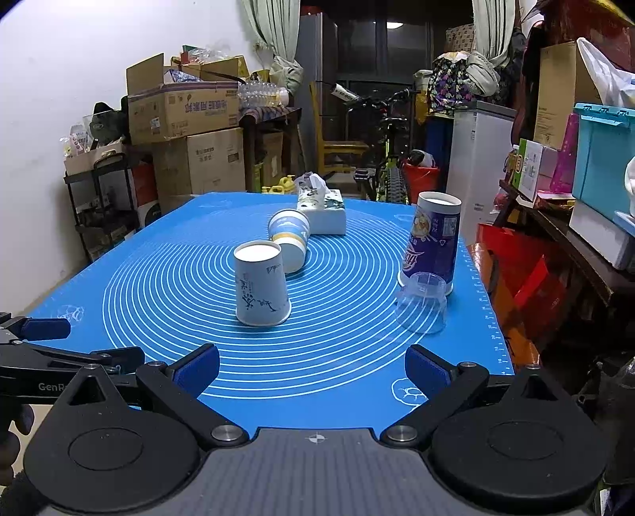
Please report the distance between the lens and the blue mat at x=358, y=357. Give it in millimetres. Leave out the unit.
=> 280
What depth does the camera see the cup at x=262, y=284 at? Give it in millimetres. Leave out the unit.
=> 299
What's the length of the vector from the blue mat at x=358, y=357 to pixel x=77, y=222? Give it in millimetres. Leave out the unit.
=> 1439
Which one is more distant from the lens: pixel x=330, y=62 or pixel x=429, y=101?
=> pixel x=330, y=62
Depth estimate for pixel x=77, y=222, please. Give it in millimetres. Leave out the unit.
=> 1043
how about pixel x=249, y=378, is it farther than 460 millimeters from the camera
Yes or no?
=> No
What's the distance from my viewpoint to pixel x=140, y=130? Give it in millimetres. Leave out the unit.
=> 933
